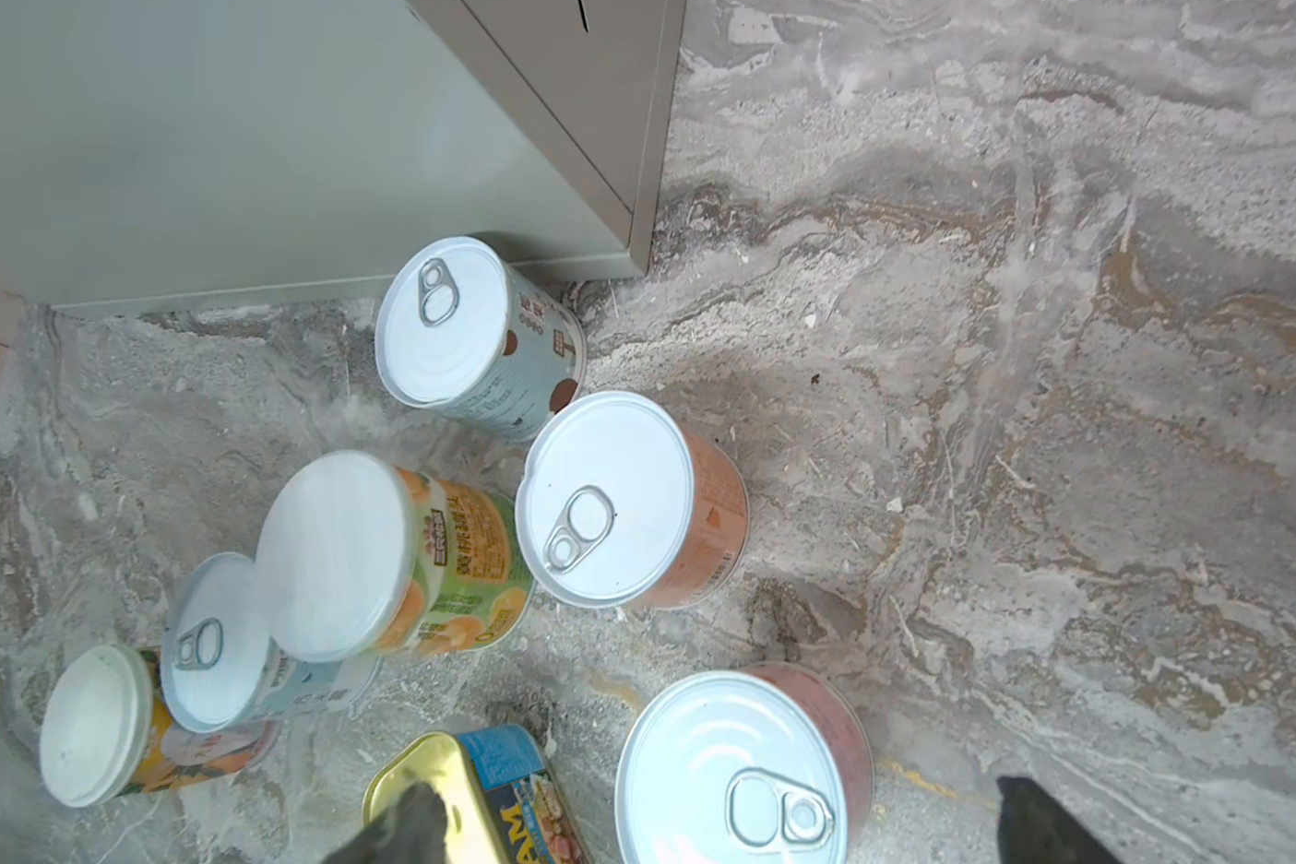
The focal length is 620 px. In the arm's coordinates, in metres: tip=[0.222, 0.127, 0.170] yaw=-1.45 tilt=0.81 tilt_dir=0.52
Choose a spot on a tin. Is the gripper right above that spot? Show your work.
Tin: at (479, 344)
Spot straight below the gripper: (842, 725)
Error right in the picture ~ -0.144 m
Error up in the picture ~ 0.139 m
Picture right, in the arm's axes = (cos(yaw), sin(yaw)) = (cos(-1.45), sin(-1.45)) = (0.121, -0.993)
Picture up, in the arm's axes = (-sin(yaw), cos(yaw)) = (0.993, 0.121)
Move = error right * picture right + error up * picture up = -0.144 * (0.121, -0.993) + 0.139 * (0.993, 0.121) = (0.121, 0.160) m
Target = tip + move = (0.222, 0.127) + (0.121, 0.160) = (0.343, 0.287) m
Length of the move = sqrt(0.121**2 + 0.160**2) = 0.201 m
Lined up (within 0.02 m)? 0.201 >= 0.02, so no
